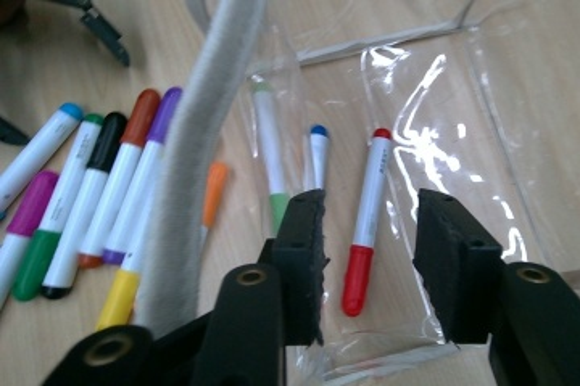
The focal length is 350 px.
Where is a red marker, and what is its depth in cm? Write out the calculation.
Pixel: (356, 277)
Edges: (350, 316), (382, 128)
Apparent span = √((382 − 350)² + (316 − 128)²) = 191 px
Real span ≈ 13.9 cm
Depth = focal length × real span ÷ apparent span = 350 × 13.9 ÷ 191 = 25.5 cm
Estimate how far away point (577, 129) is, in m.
0.289
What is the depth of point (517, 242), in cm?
26.6
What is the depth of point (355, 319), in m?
0.247
